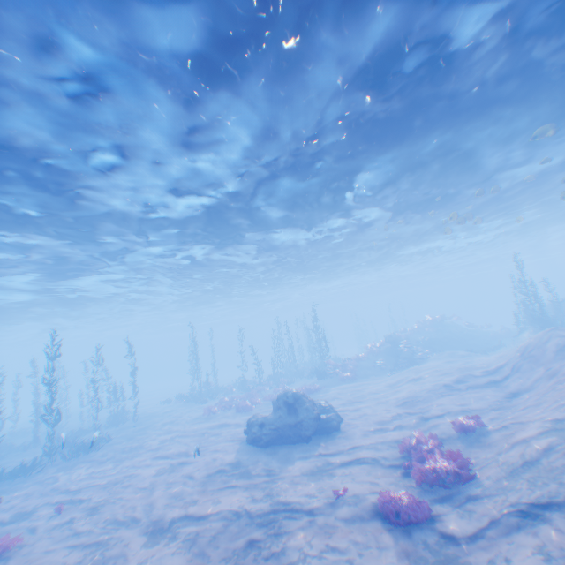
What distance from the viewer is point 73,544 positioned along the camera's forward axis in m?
8.66

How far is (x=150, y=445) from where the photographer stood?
17484 millimetres

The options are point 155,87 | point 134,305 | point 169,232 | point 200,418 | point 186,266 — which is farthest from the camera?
point 134,305

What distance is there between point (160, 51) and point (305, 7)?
3799 millimetres

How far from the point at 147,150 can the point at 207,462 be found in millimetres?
13740

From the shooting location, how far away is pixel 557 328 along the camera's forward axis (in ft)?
48.7

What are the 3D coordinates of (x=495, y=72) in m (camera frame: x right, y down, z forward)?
(7.42, -7.29, 9.83)

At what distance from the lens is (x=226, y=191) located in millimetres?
14297

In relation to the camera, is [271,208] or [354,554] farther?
[271,208]

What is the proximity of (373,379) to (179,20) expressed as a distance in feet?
87.0

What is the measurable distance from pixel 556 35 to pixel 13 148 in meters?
17.9

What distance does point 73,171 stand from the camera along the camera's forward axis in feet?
36.3

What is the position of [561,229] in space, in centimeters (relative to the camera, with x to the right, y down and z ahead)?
(3709, -697, 3750)

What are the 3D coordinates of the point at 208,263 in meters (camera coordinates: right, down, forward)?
(-6.67, -1.72, 25.58)

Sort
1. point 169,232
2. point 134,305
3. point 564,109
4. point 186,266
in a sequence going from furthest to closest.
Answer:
point 134,305 → point 186,266 → point 169,232 → point 564,109

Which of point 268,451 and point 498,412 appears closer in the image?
point 498,412

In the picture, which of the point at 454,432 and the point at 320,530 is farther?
the point at 454,432

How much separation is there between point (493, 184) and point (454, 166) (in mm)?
5658

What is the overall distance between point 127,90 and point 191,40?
2466 mm

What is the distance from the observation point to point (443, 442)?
35.2 ft

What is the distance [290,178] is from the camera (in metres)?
14.2

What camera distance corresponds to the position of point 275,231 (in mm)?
20812

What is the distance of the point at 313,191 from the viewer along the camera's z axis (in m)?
15.8
